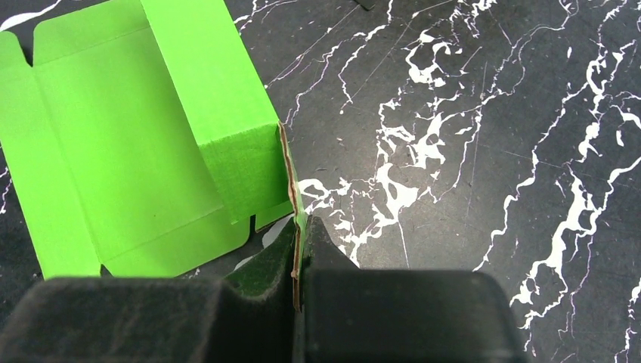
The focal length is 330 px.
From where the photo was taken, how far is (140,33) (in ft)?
0.620

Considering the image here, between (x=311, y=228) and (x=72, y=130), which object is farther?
(x=72, y=130)

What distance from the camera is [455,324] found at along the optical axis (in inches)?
1.20

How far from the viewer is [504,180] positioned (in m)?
0.199

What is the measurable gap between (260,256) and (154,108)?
12.9 cm

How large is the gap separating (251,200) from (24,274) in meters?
0.126

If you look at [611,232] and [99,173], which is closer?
[99,173]

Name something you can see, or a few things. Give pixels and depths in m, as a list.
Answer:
- paper box [137, 151]: 0.173 m

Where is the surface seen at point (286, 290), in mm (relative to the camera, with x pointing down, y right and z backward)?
(21, -7, -66)

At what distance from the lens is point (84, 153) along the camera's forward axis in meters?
0.170

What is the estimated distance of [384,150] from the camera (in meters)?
0.194

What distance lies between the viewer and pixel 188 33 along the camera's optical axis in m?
0.100

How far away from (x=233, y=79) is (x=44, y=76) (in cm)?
15.2

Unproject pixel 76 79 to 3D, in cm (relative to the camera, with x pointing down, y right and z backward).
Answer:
(-5.8, -13.5, -17.9)

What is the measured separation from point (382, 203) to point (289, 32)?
122 millimetres

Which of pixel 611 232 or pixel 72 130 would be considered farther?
pixel 611 232

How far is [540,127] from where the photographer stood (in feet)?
0.698

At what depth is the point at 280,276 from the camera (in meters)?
0.078
